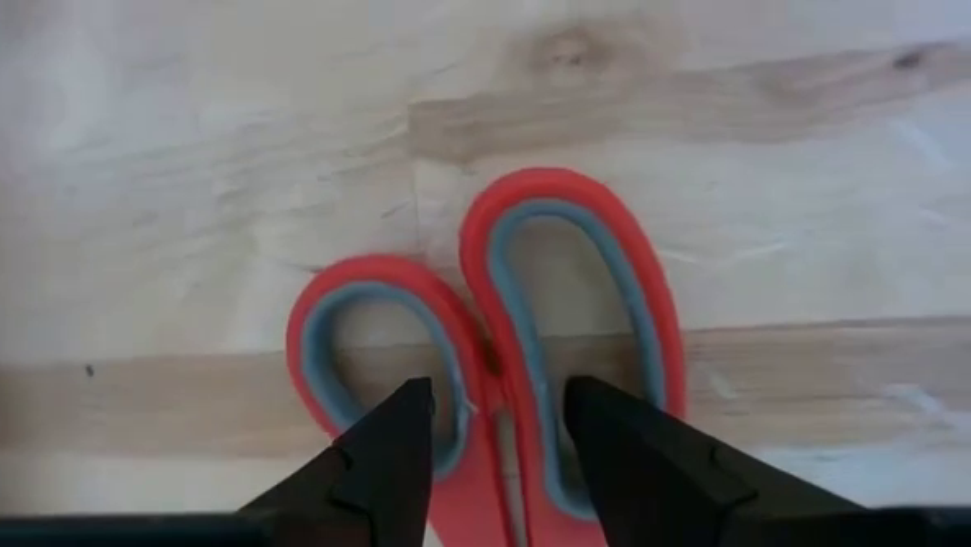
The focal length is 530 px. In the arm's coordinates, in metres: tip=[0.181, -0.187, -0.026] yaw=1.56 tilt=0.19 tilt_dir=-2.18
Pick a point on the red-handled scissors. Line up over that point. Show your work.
Red-handled scissors: at (523, 364)
Going straight down, the gripper lands at: (500, 393)
Offset right in the picture ≈ 0.005 m
Offset up in the picture ≈ 0.013 m
Picture right, in the arm's axes = (cos(yaw), sin(yaw)) = (cos(1.56), sin(1.56)) = (0.011, 1.000)
Picture up, in the arm's axes = (-sin(yaw), cos(yaw)) = (-1.000, 0.011)
Move = offset right × picture right + offset up × picture up = 0.005 × (0.011, 1.000) + 0.013 × (-1.000, 0.011) = (-0.013, 0.005) m
New position = tip + move = (0.181, -0.187) + (-0.013, 0.005) = (0.168, -0.182) m
Length of the move = √((-0.013)² + 0.005²) = 0.014 m
Already lined up (within 0.02 m)? 0.014 < 0.02, so yes
